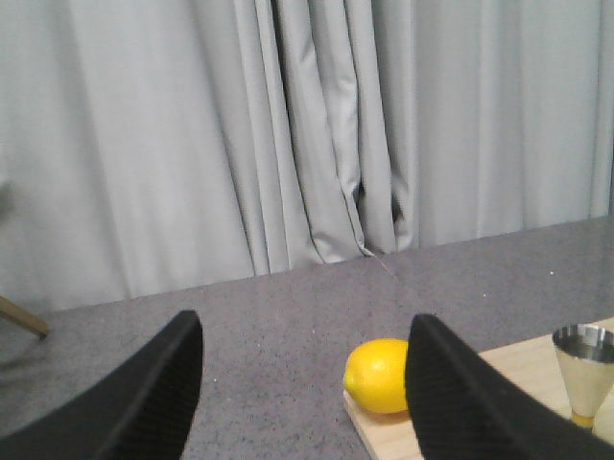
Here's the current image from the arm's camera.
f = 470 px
Would shifting the jigger at pixel column 585, row 370 a little to the right in the picture bring it closer to the lemon at pixel column 380, row 376 there? No
If a robot misplaced the lemon at pixel column 380, row 376 onto the jigger at pixel column 585, row 370's location, which direction in the image fixes it, left or right? Left
